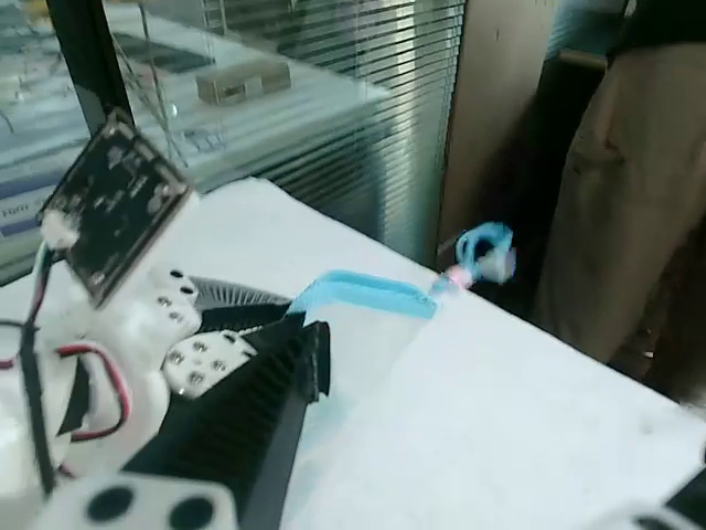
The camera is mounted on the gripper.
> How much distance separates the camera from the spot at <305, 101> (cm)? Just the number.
92.9
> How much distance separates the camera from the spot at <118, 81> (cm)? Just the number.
65.5
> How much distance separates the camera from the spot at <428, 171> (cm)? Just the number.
135.4
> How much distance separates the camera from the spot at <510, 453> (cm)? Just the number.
44.9
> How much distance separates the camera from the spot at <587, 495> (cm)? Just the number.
42.3
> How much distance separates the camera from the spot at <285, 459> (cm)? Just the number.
10.3
